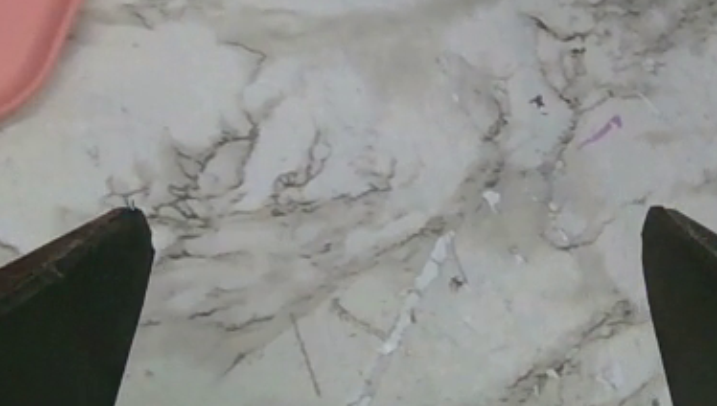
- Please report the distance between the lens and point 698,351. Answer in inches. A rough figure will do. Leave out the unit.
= 5
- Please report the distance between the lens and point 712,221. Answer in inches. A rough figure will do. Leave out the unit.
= 15
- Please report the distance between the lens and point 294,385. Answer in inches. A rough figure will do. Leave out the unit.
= 12
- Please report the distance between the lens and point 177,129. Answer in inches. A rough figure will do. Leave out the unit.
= 12
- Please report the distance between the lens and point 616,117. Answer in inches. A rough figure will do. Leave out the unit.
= 14
